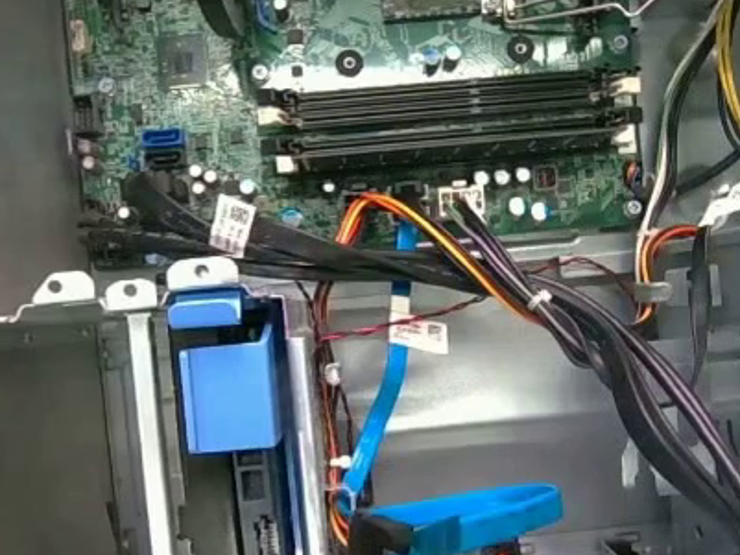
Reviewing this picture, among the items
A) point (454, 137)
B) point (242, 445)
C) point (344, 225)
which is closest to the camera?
point (242, 445)

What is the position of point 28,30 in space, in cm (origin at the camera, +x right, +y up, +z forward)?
(-12.2, 8.8, 26.8)

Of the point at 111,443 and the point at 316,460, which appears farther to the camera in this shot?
the point at 111,443

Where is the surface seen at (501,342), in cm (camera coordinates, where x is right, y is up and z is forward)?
(6.1, -3.0, 34.1)

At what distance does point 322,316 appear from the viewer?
10.50 inches

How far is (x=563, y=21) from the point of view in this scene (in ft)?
1.076

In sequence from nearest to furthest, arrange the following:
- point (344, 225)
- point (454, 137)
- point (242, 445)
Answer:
point (242, 445)
point (344, 225)
point (454, 137)

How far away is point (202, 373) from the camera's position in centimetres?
17.9

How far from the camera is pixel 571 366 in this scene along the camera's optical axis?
340mm

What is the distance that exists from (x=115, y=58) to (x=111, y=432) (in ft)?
0.542

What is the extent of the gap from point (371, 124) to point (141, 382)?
0.572 ft

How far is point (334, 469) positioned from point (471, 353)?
0.106 meters

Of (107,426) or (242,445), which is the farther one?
(107,426)

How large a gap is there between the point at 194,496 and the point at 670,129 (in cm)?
25.6

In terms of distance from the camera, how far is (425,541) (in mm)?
145

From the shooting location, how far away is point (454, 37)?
32.7 centimetres

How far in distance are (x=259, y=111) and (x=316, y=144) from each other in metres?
0.027

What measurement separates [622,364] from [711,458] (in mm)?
40

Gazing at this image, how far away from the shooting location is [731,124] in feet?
0.996

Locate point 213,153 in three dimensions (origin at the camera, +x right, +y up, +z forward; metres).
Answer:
(-0.068, 0.053, 0.322)

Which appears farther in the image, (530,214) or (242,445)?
(530,214)

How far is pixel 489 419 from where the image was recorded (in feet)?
1.110

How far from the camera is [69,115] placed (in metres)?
0.309
